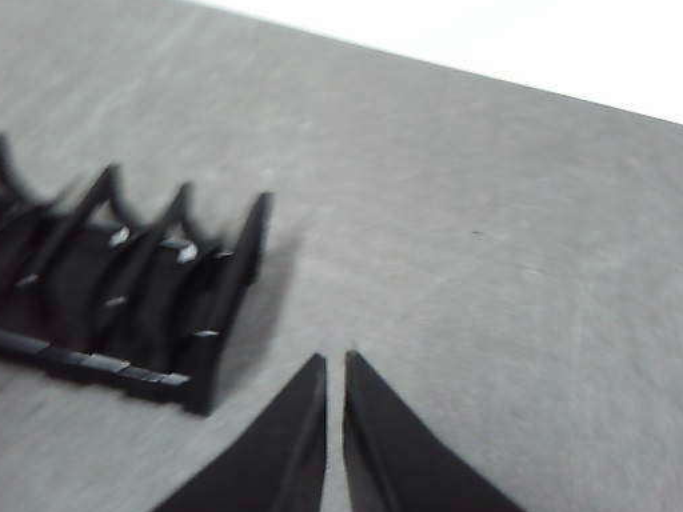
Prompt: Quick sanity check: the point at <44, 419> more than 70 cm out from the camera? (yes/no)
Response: no

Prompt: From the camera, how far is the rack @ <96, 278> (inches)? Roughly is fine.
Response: 15 in

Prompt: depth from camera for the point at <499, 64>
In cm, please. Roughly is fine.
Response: 72 cm

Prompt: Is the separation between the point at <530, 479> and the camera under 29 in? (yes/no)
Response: yes

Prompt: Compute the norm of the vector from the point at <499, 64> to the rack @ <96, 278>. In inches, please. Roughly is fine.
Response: 21 in

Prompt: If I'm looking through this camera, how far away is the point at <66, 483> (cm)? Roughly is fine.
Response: 31 cm

